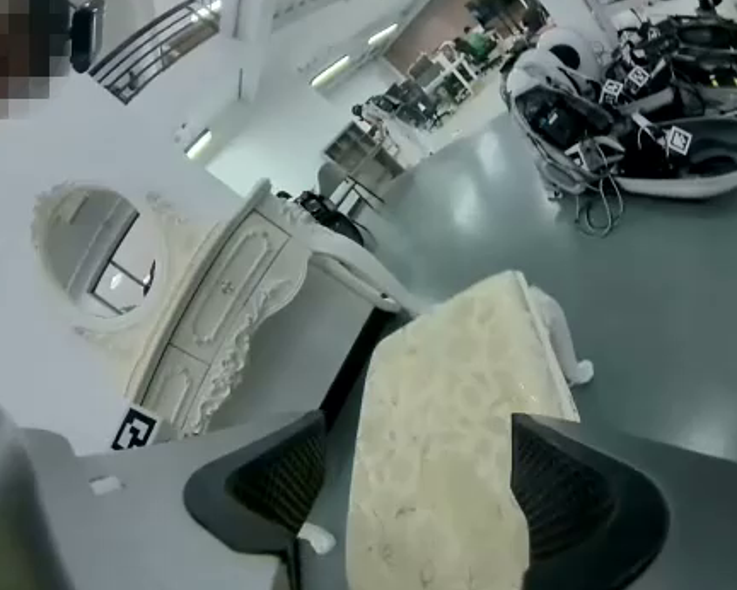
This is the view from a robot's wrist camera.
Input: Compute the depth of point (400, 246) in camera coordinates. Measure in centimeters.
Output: 174.9 centimeters
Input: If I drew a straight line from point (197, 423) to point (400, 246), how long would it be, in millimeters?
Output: 1487 millimeters
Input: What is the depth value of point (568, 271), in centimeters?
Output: 59.0 centimeters
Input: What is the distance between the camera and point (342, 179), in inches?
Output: 102.9 inches
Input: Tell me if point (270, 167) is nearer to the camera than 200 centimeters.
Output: No
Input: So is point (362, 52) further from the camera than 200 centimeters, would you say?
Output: Yes
